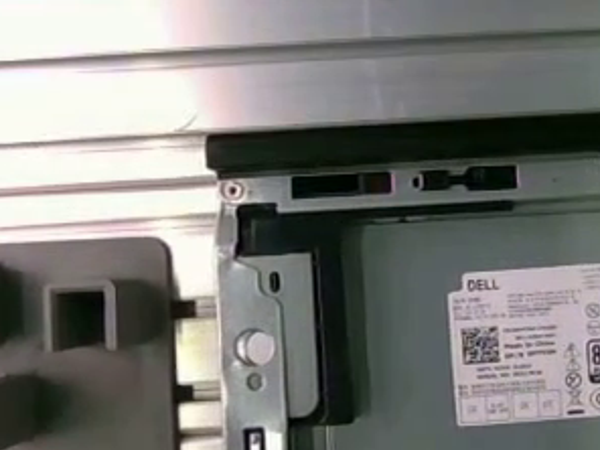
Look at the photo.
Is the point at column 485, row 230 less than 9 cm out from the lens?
No

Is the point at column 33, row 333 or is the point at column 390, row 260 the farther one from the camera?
point at column 33, row 333

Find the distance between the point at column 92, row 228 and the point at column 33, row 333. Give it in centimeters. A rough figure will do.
6

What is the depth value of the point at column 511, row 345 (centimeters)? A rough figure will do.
22

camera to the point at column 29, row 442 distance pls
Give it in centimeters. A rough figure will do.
39

